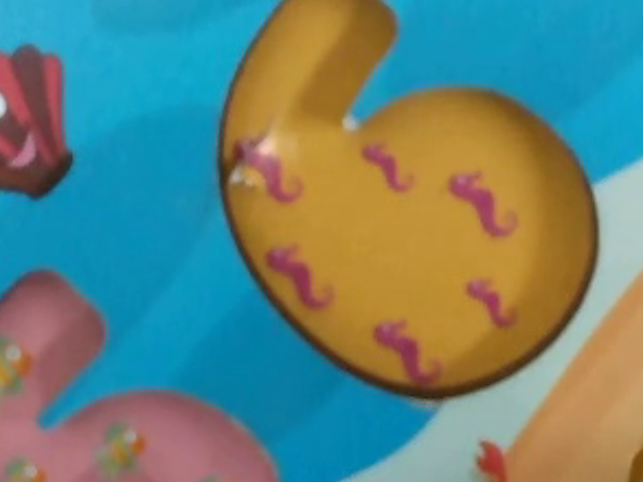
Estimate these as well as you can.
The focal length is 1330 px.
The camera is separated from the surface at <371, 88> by 11.7 cm.
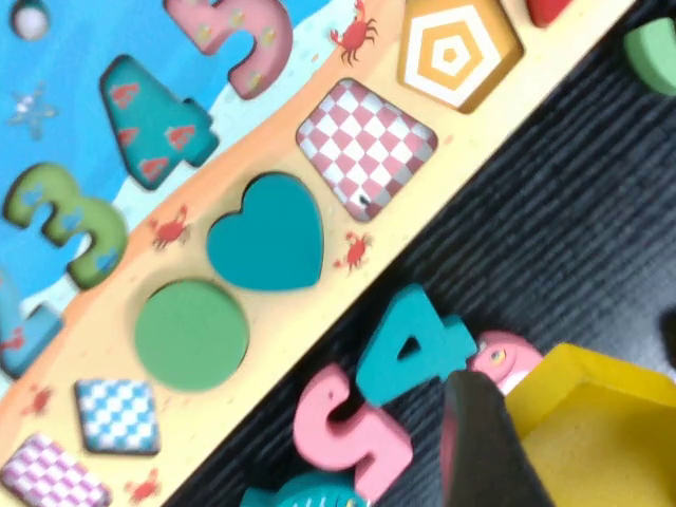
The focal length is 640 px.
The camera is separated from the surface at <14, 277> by 19.1 cm.
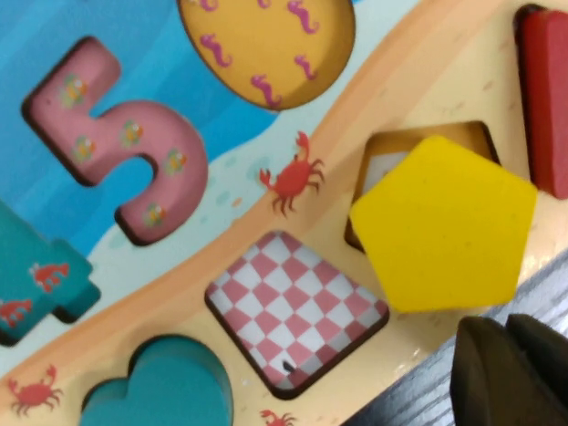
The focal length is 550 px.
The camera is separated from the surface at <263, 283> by 11.9 cm.
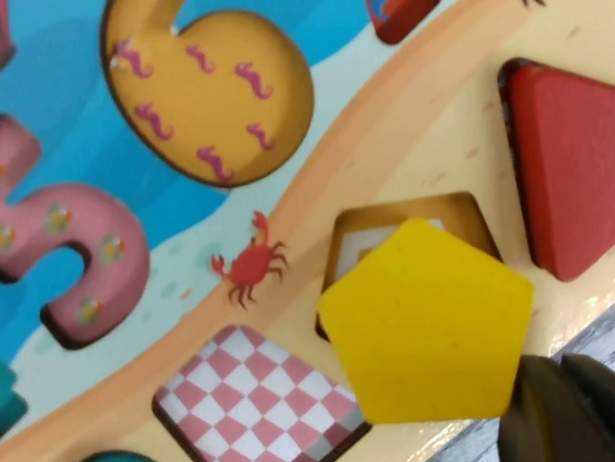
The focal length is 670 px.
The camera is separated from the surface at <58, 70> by 10.6 cm.
